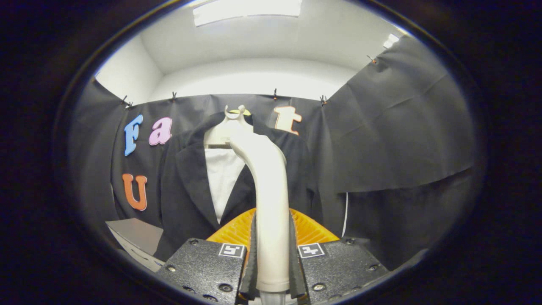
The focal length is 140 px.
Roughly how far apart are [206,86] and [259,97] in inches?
21.06

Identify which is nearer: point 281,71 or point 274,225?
point 274,225

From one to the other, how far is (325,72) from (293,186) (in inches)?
61.91

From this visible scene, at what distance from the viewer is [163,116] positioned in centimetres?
67.1

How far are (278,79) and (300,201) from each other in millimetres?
1204

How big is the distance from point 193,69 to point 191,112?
906 mm

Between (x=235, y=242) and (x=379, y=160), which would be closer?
(x=235, y=242)

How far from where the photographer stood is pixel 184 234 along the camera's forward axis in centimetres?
19.0

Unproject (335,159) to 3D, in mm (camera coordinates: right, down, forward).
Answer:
(385, 38, 815)

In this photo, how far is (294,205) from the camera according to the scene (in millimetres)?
266

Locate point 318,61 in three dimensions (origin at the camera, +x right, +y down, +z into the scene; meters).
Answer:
(0.546, -1.333, 1.239)

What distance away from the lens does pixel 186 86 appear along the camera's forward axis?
0.91 metres

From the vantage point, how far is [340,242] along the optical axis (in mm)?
61

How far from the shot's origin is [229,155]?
0.933 feet

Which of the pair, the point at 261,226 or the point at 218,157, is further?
the point at 218,157

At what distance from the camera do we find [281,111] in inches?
35.41

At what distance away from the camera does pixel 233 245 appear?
0.208 feet
